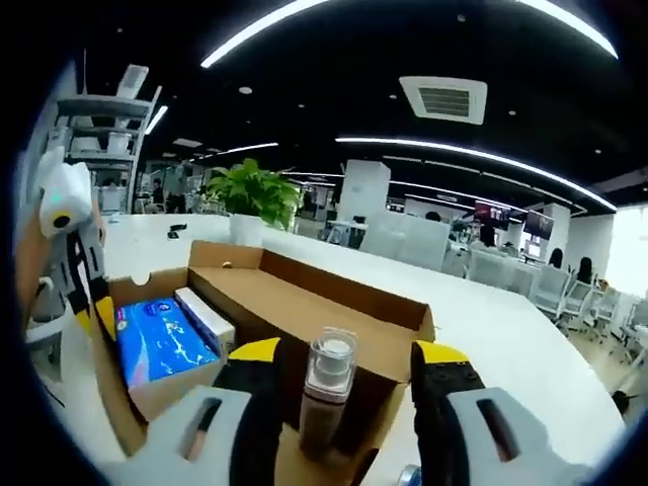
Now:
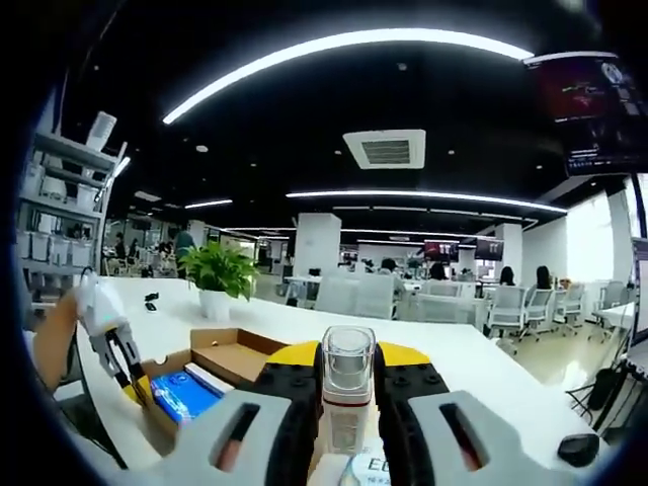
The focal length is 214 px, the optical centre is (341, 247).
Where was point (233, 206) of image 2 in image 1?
[279, 149]
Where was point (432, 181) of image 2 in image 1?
[489, 142]
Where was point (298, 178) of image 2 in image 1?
[348, 122]
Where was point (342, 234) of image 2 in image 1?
[390, 185]
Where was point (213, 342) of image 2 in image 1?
[224, 263]
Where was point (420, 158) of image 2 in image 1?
[480, 113]
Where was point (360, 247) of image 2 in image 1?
[407, 202]
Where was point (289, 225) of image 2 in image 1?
[336, 171]
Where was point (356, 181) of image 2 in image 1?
[410, 130]
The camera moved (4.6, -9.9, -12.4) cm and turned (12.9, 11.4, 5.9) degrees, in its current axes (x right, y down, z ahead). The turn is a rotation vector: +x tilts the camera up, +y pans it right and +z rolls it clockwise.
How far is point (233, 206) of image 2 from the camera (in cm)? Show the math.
In image 1: (279, 149)
Lens distortion: too large to triangulate
Depth by eye ≈ 471.5 cm
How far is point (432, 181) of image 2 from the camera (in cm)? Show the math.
In image 1: (489, 142)
Lens distortion: too large to triangulate
Depth by eye ≈ 327.8 cm
